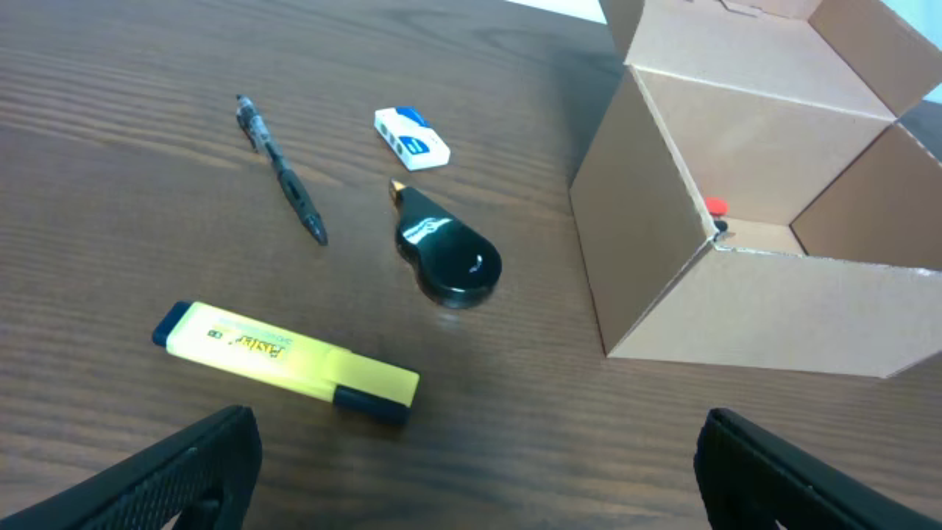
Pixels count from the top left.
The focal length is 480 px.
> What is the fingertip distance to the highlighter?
approximately 140 mm
